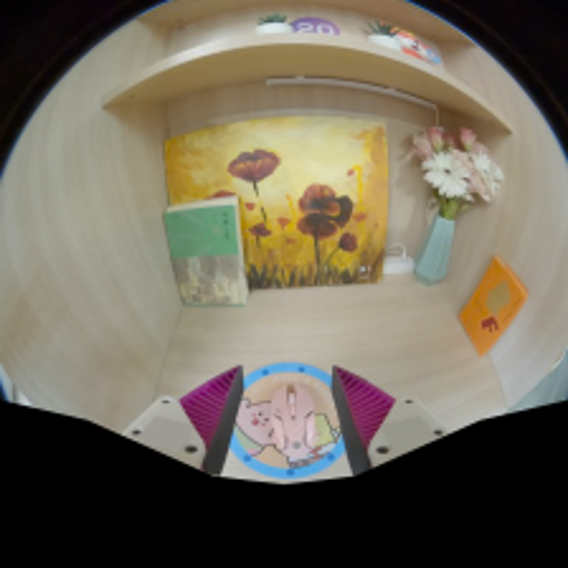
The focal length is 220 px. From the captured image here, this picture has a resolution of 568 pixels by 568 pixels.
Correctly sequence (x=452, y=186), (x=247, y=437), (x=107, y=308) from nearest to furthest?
(x=107, y=308)
(x=247, y=437)
(x=452, y=186)

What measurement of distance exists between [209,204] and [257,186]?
10.7 centimetres

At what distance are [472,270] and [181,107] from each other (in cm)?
81.7

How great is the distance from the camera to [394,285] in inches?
21.03

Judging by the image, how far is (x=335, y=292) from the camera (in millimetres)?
529

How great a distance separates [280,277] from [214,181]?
0.892 feet

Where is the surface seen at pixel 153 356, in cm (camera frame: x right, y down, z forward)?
(-25.8, 14.4, 36.5)

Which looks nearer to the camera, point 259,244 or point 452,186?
point 452,186

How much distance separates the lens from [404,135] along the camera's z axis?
1.285 feet

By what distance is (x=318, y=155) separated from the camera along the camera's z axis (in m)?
0.397

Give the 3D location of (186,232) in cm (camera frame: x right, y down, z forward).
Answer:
(-21.2, -11.1, 43.8)

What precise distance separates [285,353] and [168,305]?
0.920ft

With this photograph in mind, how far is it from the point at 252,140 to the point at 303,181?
0.138m

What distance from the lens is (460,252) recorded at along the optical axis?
452mm

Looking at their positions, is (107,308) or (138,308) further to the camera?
(138,308)

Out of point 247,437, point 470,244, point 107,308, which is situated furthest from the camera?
point 470,244

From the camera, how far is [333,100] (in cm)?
35.3

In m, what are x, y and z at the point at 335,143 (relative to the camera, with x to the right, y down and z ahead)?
(0.106, -0.287, 0.380)

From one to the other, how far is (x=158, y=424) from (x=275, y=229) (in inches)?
17.61

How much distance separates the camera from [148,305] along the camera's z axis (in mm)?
368

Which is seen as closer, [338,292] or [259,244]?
[259,244]

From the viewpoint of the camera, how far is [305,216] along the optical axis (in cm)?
46.1

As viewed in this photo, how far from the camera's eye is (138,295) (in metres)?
0.335
